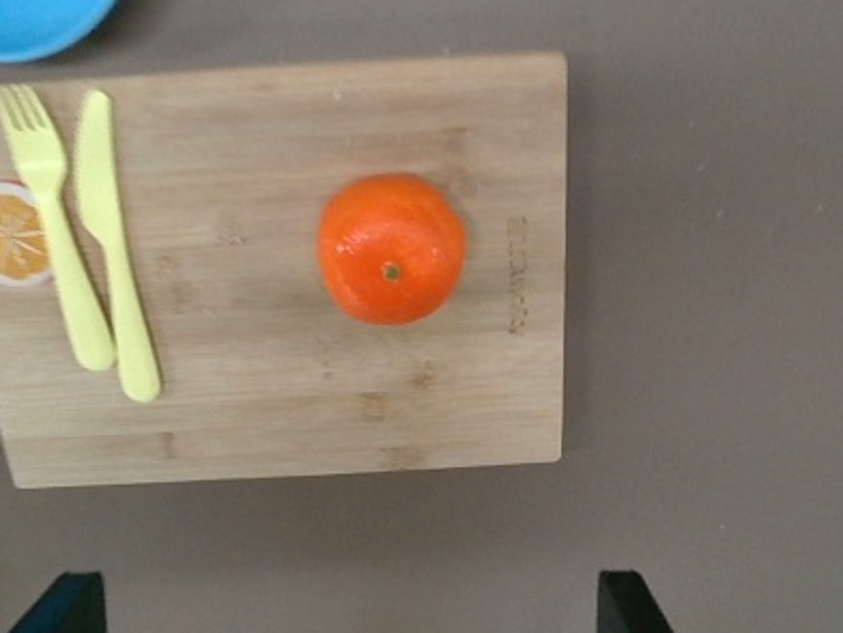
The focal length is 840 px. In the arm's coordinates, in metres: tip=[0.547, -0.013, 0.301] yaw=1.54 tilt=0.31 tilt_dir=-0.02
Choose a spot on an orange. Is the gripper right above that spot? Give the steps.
Orange: pixel (392, 237)
Where the gripper would land: (381, 207)
Offset right in the image: about 0.005 m
Offset up in the image: about -0.012 m
Image right, in the arm's axes = (cos(yaw), sin(yaw)) = (cos(1.54), sin(1.54)) = (0.031, 1.000)
Image up, in the arm's axes = (-sin(yaw), cos(yaw)) = (-1.000, 0.031)
Move = offset right * image right + offset up * image up = 0.005 * (0.031, 1.000) + (-0.012) * (-1.000, 0.031) = (0.012, 0.005) m
Goal = tip + move = (0.547, -0.013) + (0.012, 0.005) = (0.559, -0.008) m
Distance to move = sqrt(0.012^2 + 0.005^2) = 0.013 m
Lined up (within 0.02 m)? 0.013 < 0.02, so yes
